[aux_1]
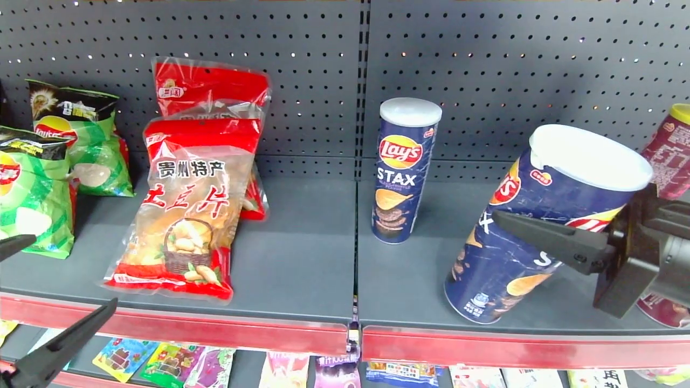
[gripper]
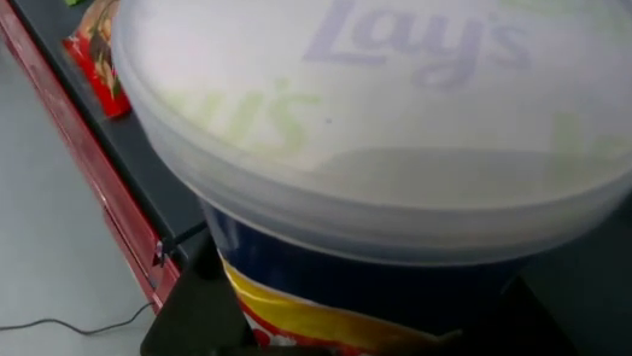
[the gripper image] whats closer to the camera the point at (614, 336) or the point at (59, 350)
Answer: the point at (614, 336)
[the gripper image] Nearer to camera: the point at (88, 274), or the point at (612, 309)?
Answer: the point at (612, 309)
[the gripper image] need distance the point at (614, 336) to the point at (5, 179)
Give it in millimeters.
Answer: 1818 mm
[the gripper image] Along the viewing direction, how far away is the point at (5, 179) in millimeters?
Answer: 1462 mm
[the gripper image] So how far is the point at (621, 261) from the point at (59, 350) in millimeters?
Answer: 1320 mm
